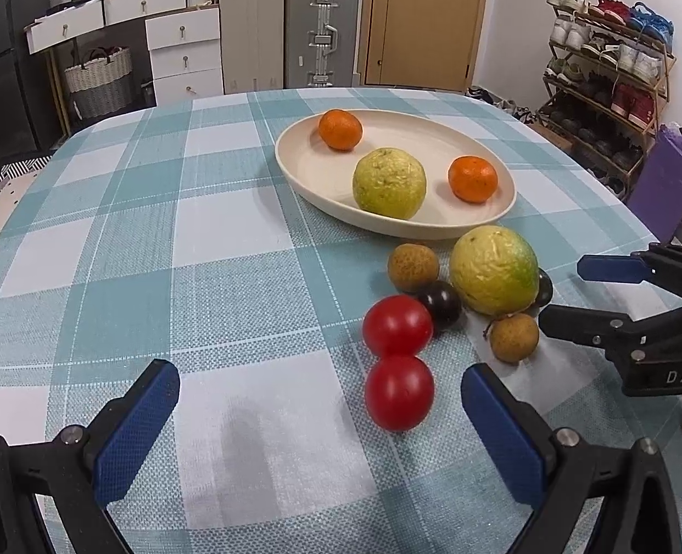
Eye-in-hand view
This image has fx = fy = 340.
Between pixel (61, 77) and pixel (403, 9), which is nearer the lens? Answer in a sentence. The nearer one is pixel (61, 77).
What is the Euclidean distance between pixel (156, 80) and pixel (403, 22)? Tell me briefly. Approximately 2.23 m.
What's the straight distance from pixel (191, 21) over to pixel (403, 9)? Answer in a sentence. It's about 1.98 m.
